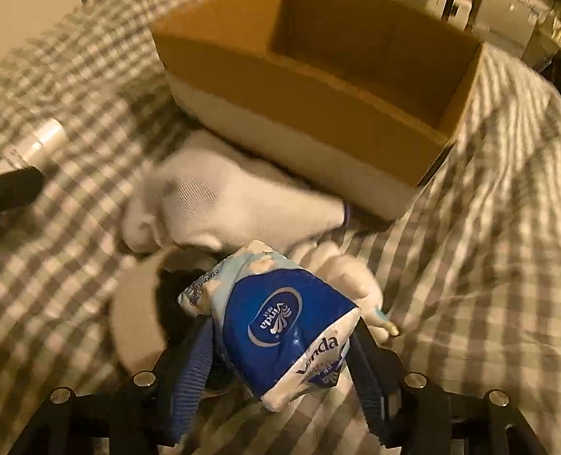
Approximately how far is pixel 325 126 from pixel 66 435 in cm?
17.6

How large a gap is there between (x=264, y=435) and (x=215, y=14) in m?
0.31

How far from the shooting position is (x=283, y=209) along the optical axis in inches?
6.38

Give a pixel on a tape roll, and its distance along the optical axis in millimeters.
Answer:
(140, 312), 120 millimeters

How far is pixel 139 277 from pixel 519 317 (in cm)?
19.1

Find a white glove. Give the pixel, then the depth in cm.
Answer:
(227, 201), 14.9 cm

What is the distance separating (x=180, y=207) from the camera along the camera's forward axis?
0.14 metres

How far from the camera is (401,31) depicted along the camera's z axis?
0.767 feet

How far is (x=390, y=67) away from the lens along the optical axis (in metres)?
0.28

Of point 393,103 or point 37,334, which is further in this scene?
point 393,103

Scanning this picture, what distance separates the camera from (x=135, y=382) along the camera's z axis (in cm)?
6.9

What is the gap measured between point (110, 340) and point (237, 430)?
9.0 cm

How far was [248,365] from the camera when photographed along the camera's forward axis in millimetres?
95

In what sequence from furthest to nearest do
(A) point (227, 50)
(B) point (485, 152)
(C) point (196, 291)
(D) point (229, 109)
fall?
(B) point (485, 152) > (D) point (229, 109) > (A) point (227, 50) > (C) point (196, 291)

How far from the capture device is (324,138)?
16.9 centimetres

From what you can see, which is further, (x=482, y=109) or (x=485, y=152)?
(x=482, y=109)

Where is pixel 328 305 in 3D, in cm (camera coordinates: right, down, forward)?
(1.6, 2.6, 9.8)

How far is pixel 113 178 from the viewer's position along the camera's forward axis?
190 mm

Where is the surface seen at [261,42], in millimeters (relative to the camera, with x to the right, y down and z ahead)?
(-21, -207, 288)
